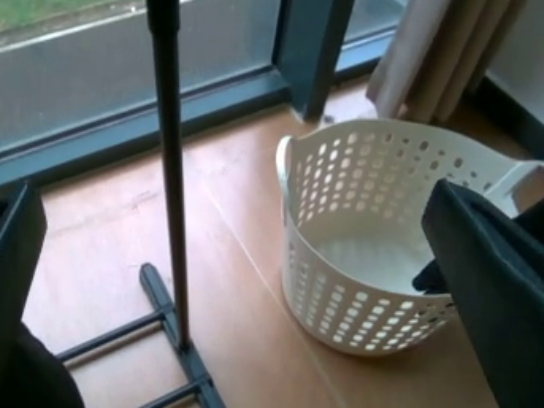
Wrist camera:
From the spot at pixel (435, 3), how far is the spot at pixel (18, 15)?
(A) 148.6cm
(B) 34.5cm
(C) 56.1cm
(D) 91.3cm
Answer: (D) 91.3cm
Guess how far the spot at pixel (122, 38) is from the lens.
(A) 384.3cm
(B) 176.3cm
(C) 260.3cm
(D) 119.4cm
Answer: (D) 119.4cm
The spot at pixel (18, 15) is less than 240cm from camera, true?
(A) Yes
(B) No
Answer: (A) Yes
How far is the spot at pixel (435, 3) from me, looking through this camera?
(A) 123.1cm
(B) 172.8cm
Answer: (A) 123.1cm
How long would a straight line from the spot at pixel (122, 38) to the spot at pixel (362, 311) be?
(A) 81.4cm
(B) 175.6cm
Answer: (A) 81.4cm
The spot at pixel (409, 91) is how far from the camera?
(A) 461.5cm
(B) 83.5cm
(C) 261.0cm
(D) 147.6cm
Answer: (D) 147.6cm
